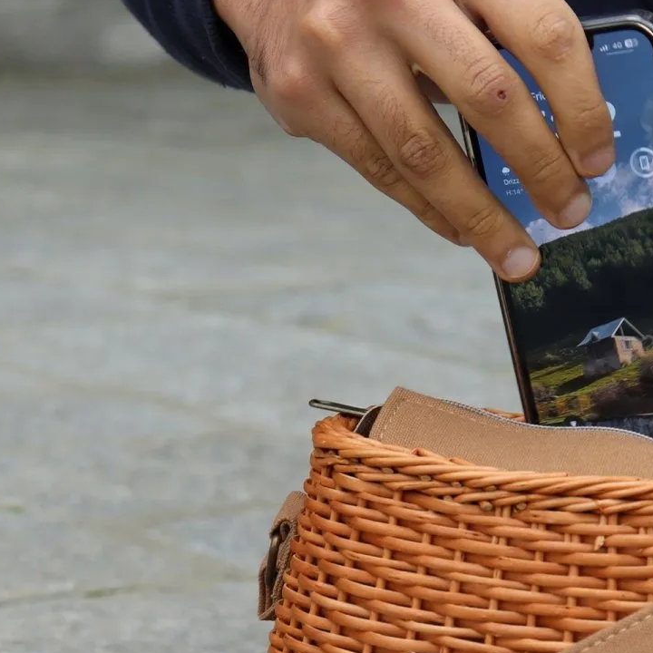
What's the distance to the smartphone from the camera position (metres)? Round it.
0.93 metres.
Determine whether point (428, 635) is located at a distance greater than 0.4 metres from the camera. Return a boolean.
True
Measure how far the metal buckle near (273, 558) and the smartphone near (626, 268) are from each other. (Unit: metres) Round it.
0.16 metres.
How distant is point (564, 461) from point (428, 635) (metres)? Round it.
0.08 metres.
